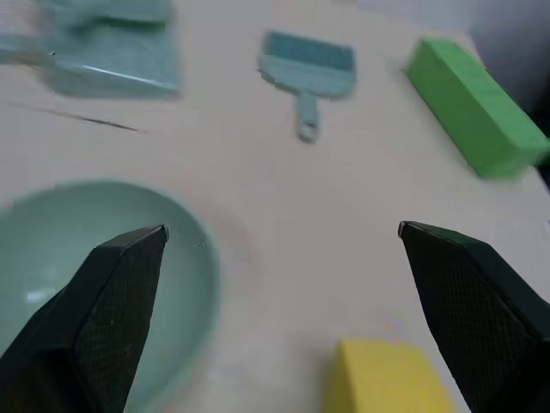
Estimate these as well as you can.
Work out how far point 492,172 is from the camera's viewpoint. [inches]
It's 13.5 in away.
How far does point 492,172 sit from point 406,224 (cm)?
It's about 30.8 cm.
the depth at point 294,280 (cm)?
Roughly 24.1 cm.
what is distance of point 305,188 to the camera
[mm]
Estimated at 295 mm.
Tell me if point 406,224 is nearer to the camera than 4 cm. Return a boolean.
false
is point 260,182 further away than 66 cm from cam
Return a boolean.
false
